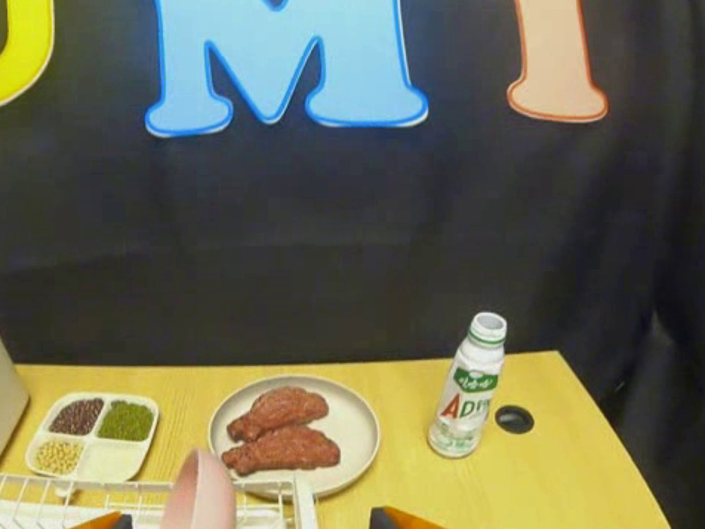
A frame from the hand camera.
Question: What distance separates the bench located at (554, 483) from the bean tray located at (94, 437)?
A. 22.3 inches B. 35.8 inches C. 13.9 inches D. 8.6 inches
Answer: A

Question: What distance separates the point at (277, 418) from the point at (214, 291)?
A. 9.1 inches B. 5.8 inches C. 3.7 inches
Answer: A

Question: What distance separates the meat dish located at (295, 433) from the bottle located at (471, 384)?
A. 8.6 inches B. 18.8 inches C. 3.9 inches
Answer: A

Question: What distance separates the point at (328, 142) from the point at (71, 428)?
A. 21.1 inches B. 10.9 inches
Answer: A

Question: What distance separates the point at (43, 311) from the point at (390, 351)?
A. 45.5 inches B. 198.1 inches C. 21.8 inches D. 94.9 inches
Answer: C

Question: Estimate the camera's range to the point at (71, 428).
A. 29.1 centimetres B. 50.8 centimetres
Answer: B

